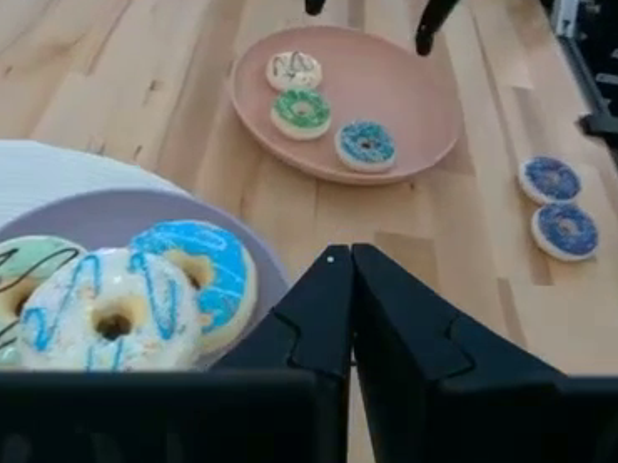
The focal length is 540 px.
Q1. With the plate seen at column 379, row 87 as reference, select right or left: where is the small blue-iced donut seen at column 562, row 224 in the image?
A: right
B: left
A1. A

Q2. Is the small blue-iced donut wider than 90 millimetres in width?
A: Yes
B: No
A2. B

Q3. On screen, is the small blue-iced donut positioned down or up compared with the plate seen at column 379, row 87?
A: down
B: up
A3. A

